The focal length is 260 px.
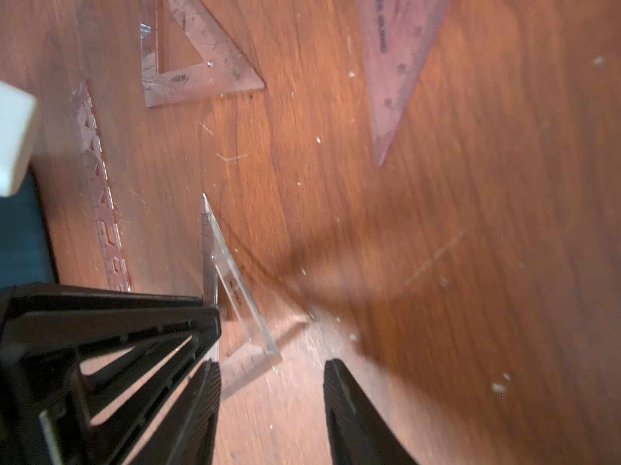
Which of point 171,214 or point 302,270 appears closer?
point 302,270

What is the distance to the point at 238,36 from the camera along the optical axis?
108mm

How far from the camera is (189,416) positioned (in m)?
0.07

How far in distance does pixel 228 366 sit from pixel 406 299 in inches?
3.94

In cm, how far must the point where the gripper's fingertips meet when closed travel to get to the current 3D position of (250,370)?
4.4

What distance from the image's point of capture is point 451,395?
0.09 m

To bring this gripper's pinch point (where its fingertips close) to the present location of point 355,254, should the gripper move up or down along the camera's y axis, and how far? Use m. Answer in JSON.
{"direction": "up", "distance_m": 0.042}

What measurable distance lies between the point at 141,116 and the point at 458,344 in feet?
0.61

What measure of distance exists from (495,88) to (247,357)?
13.6cm

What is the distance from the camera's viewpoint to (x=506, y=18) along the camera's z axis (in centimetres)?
7.4

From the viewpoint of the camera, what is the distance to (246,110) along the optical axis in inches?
4.37

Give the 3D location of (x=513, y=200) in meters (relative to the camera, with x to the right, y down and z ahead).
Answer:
(0.054, -0.008, 0.079)

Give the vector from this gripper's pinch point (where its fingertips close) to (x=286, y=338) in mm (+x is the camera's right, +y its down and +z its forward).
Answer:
(1, -5, 24)

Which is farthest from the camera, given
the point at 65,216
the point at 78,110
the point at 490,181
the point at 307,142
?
the point at 65,216

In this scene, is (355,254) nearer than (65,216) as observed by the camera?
Yes

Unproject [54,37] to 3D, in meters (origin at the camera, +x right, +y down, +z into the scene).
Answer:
(-0.202, -0.144, 0.179)

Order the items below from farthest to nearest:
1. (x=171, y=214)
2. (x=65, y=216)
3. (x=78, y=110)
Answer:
(x=65, y=216)
(x=78, y=110)
(x=171, y=214)

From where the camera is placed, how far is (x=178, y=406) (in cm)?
6.8

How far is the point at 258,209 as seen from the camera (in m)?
0.12

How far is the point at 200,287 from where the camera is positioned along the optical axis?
0.14 metres

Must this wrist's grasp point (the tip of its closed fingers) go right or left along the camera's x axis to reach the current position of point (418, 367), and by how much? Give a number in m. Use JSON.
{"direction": "right", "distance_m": 0.048}

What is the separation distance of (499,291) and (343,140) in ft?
0.21

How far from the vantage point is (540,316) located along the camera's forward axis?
8.0cm

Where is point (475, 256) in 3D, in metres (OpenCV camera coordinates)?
(0.047, 0.007, 0.084)

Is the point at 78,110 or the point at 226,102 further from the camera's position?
the point at 78,110

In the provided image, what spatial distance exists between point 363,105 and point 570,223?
0.06m

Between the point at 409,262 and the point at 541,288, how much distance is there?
3.2cm
